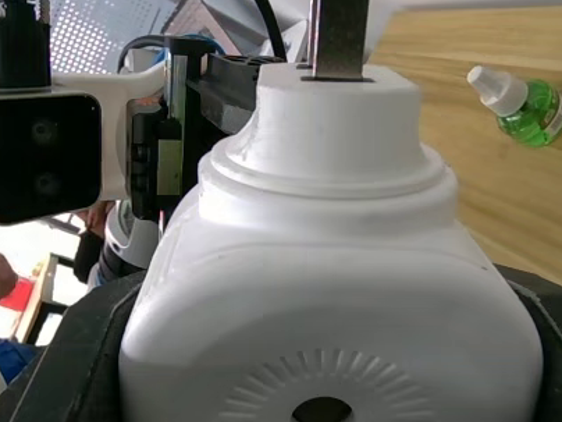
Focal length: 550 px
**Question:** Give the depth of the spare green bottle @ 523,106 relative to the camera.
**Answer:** ~0.439 metres

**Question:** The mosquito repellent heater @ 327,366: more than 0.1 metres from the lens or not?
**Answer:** No

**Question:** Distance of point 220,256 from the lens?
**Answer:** ~0.067 metres

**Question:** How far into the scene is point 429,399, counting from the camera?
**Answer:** ~0.070 metres

